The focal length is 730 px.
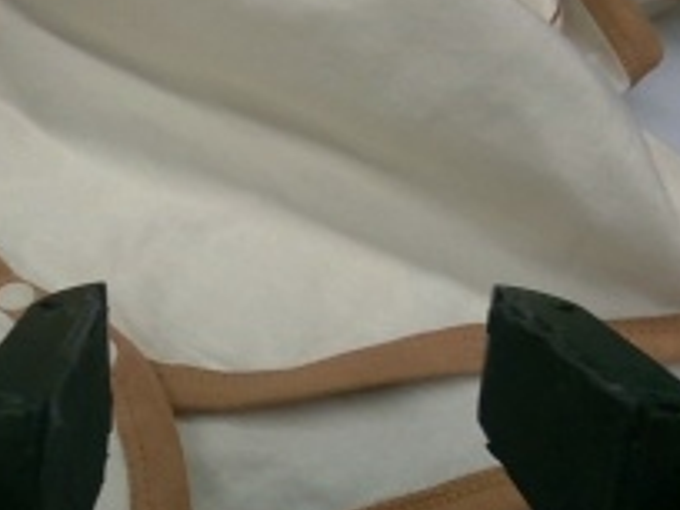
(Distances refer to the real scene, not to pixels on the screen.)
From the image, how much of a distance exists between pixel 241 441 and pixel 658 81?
0.181m

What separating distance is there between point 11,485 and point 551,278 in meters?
0.145

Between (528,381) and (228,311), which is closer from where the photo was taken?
(528,381)

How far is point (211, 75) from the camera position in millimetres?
200

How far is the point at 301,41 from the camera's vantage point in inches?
7.22

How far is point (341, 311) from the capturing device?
0.573ft

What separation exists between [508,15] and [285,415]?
0.330ft

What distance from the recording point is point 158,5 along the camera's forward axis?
0.642 ft

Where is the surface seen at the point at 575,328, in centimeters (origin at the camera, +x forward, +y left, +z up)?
(8.9, -2.7, -0.9)

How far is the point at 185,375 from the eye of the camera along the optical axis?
0.514 feet

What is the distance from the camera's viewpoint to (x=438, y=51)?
0.568ft

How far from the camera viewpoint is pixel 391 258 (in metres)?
0.187

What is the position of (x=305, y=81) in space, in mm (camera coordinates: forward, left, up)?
(189, 10, 44)

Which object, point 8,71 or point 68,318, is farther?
point 8,71

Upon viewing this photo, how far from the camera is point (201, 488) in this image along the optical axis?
5.59 inches

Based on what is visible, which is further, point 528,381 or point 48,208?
point 48,208

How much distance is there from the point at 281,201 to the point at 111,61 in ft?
0.226

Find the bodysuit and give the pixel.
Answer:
(331, 175)
